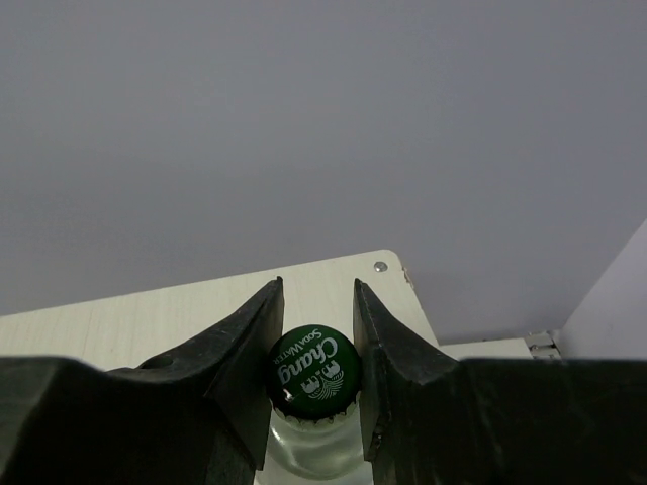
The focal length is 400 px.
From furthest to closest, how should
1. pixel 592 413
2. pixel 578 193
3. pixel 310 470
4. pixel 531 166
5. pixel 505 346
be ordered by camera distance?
pixel 505 346 → pixel 578 193 → pixel 531 166 → pixel 310 470 → pixel 592 413

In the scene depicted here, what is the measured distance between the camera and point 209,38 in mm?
301

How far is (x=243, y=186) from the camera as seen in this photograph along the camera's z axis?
406 millimetres

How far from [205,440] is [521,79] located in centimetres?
38.7

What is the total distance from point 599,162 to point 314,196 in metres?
0.313

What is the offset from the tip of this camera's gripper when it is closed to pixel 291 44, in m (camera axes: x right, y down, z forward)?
(-0.026, -0.172, 0.161)

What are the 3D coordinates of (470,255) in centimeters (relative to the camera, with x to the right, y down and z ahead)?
(18.4, 1.9, 52.6)

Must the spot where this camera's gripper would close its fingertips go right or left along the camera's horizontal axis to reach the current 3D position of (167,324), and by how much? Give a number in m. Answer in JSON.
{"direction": "left", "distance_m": 0.123}

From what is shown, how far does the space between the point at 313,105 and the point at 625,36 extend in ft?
0.886

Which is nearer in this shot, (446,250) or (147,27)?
(147,27)

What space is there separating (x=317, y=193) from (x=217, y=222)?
0.381 ft

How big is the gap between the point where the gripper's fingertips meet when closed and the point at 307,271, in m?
0.203

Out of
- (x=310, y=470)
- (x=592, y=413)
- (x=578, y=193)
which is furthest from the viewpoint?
(x=578, y=193)

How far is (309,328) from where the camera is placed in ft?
0.383

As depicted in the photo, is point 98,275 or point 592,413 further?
point 98,275

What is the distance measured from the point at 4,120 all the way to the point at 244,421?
1.254ft

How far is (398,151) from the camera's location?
394 millimetres

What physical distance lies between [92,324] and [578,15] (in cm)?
45.7

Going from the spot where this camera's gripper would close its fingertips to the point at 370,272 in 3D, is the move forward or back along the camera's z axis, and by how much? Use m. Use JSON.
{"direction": "forward", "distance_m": 0.200}

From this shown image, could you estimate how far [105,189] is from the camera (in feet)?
1.283

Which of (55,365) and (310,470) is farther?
(310,470)

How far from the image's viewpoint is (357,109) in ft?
1.171

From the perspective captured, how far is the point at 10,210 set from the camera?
1.306 feet

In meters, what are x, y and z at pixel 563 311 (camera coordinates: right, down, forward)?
(0.388, 0.119, 0.660)

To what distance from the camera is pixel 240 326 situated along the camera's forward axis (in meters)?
0.096

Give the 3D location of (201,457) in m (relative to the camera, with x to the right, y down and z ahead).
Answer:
(-0.021, 0.035, 0.064)

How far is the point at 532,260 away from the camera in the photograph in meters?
0.548
